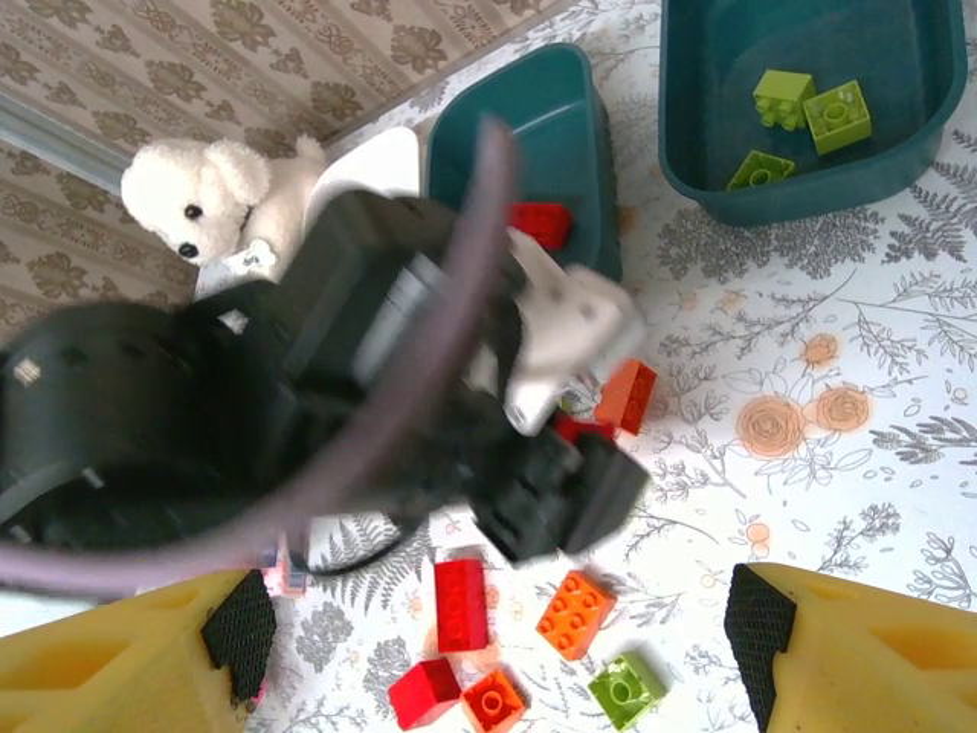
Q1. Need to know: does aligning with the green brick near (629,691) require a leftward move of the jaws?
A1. no

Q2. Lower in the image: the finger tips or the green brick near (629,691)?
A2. The green brick near (629,691) is lower in the image.

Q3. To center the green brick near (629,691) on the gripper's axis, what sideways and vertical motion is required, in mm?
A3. The gripper should go 81 mm to the right and 251 mm down.

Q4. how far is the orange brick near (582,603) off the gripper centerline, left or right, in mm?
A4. Approximately 58 mm to the right.

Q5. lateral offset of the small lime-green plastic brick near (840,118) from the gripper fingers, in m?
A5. Best guess: 0.222 m to the right.

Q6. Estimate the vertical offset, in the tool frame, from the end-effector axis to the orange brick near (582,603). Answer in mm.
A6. You'd move 228 mm down.

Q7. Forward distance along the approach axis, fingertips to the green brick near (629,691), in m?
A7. Approximately 0.166 m.

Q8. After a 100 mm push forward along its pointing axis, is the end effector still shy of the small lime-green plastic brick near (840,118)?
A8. yes

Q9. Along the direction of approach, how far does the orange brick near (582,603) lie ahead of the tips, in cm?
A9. 21.2 cm along the approach axis.

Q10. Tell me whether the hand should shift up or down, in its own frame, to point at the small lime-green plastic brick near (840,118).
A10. Move the gripper up.

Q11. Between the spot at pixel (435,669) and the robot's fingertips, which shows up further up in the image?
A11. The robot's fingertips are further up in the image.

